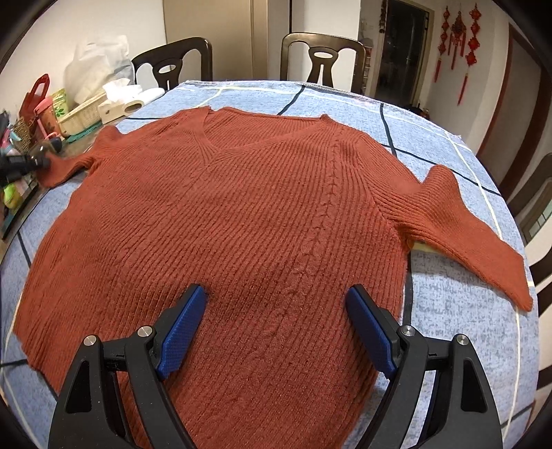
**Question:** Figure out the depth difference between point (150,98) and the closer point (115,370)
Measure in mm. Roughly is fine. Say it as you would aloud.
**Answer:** Three hundred twenty-one millimetres.

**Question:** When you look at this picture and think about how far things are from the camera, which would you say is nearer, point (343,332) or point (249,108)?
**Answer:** Point (343,332).

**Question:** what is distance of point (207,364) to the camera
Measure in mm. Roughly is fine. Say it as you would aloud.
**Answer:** Eighty-eight millimetres.

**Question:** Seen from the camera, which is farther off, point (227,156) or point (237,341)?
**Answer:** Point (227,156).

